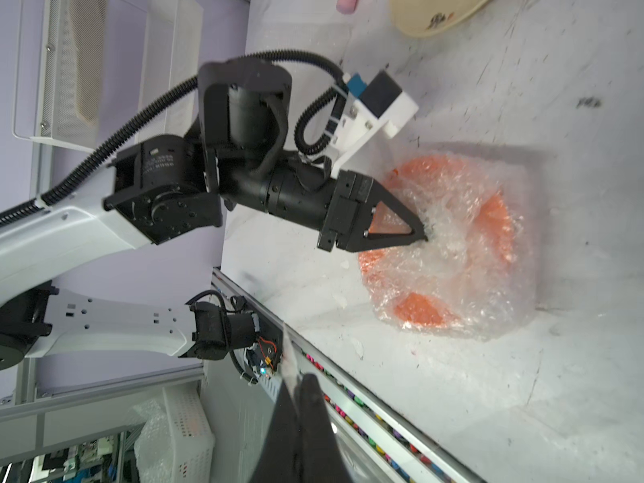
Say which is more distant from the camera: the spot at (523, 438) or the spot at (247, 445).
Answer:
the spot at (247, 445)
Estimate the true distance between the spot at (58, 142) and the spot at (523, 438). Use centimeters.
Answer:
around 72.3 centimetres
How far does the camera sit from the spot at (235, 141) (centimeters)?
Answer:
around 21.3 centimetres
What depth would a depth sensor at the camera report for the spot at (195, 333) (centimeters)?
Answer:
around 42.3 centimetres
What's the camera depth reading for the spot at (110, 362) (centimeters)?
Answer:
around 65.3 centimetres
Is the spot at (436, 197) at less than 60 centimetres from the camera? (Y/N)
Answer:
Y
